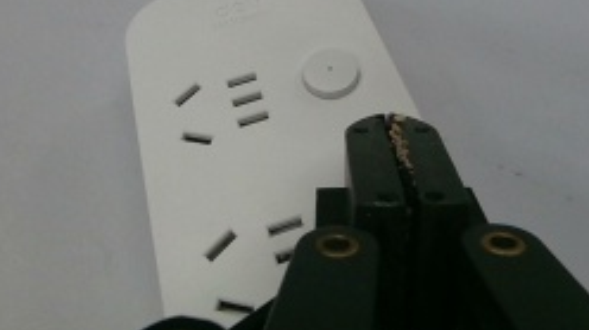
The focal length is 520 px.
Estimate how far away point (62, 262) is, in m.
0.139
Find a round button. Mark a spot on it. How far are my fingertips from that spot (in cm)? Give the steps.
Where the fingertips would meet: pixel (381, 158), depth ≈ 11.2 cm
Round button: pixel (331, 72), depth ≈ 12.8 cm
Forward = object depth − fingertip depth = 12.8 − 11.2 = 1.6 cm
Right of the fingertips ≈ -1.1 cm
Down from the fingertips ≈ -2.0 cm
Total distance = √(forward² + right² + down²) = √(1.6² + (-1.1)² + (-2.0)²) = 2.8 cm
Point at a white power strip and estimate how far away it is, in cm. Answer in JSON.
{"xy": [248, 146], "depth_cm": 12.1}
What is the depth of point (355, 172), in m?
0.084
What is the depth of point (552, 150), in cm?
14.9
